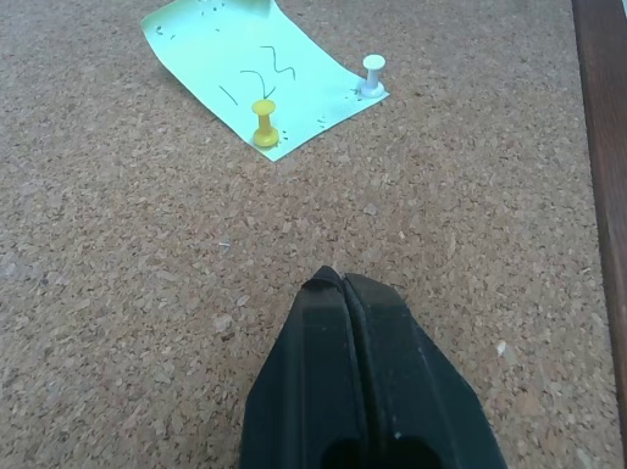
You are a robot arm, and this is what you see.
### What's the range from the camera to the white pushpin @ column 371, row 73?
It's 15.3 cm away.

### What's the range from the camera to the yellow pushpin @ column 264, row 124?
It's 13.7 cm away.

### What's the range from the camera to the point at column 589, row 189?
It's 12.8 cm away.

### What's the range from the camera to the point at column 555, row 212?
It's 12.2 cm away.

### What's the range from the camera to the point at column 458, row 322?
It's 10.1 cm away.

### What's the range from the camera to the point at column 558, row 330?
It's 10.0 cm away.

